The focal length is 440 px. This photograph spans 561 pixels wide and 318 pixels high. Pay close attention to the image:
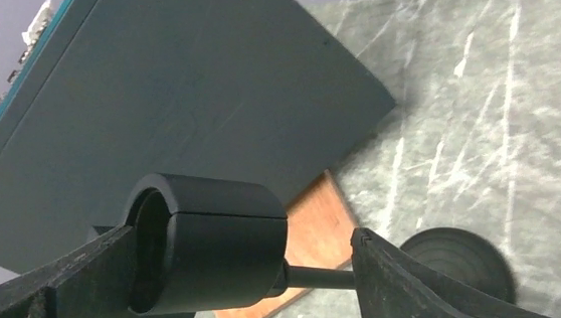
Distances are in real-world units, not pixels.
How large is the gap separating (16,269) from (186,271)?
0.464 metres

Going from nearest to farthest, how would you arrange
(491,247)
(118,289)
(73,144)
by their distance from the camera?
(118,289), (491,247), (73,144)

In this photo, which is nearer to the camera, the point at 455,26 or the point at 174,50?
the point at 174,50

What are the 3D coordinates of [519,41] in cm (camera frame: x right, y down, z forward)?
(21.8, -10.7, 41.2)

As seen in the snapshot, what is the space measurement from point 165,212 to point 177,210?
1.9cm

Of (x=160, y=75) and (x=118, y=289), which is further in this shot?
(x=160, y=75)

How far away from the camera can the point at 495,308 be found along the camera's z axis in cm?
8.0

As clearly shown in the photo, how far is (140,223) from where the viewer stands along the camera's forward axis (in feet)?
0.489

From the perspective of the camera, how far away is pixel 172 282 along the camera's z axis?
0.437 ft

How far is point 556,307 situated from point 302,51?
0.292 metres

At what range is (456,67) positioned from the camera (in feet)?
1.451

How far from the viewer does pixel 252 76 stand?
0.404 metres

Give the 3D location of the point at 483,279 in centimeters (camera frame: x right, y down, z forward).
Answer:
(16.6, 9.9, 36.0)

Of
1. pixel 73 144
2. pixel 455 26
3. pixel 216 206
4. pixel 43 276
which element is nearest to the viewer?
pixel 43 276

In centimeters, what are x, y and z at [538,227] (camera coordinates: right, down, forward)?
(21.0, 5.6, 36.1)

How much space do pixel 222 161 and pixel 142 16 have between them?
0.159 m

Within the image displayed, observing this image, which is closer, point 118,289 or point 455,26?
point 118,289

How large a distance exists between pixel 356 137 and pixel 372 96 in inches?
1.83

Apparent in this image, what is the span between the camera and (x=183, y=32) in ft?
1.221

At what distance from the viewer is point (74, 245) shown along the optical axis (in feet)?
1.587

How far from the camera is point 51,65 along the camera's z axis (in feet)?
1.219

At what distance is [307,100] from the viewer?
42.4 cm

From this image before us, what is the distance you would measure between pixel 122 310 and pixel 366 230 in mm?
81
